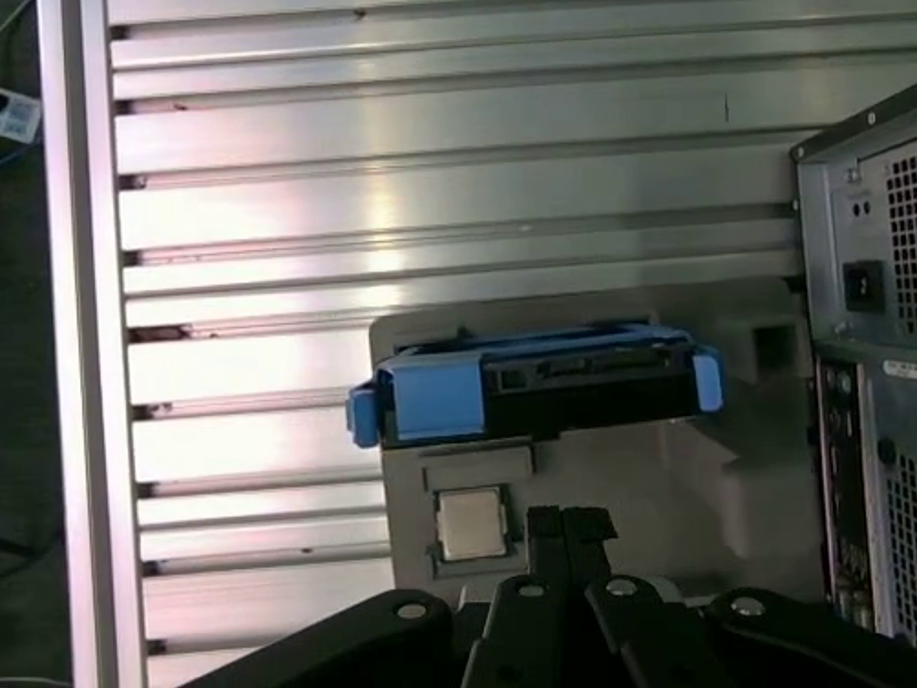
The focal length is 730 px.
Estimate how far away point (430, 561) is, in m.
0.354
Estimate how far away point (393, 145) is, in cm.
38.2
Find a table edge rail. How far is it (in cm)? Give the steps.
Position in the image: (73, 272)
Edge pixels: (50, 255), (119, 251)
Size in pixels = sqrt((119 - 50)^2 + (255 - 251)^2) = 69 px
True size ≈ 3.6 cm
Distance = focal length * true size / size in pixels = 730 * 3.6 / 69 = 38.1 cm
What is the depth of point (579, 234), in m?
0.382
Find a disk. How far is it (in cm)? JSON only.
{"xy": [539, 382], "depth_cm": 22.2}
